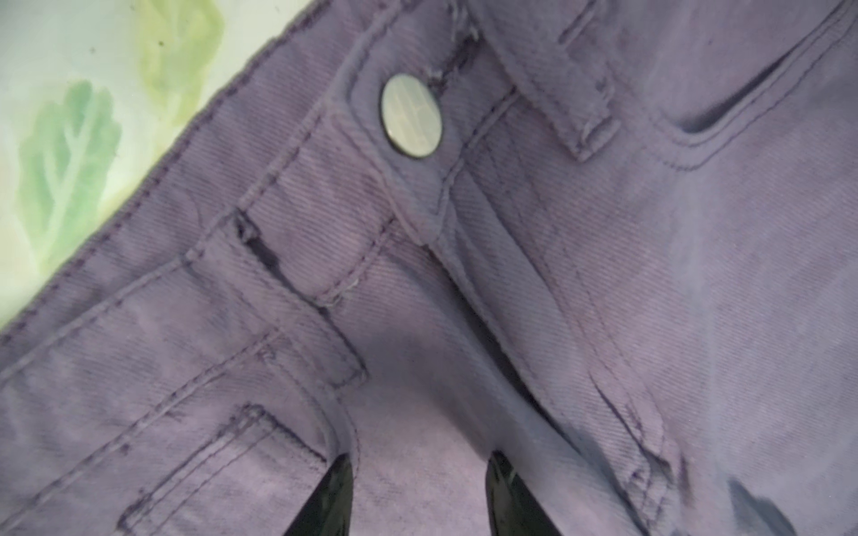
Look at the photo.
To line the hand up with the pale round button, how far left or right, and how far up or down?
Left: 0.1 cm, then up: 9.2 cm

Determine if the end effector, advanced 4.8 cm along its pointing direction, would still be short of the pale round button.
Nope

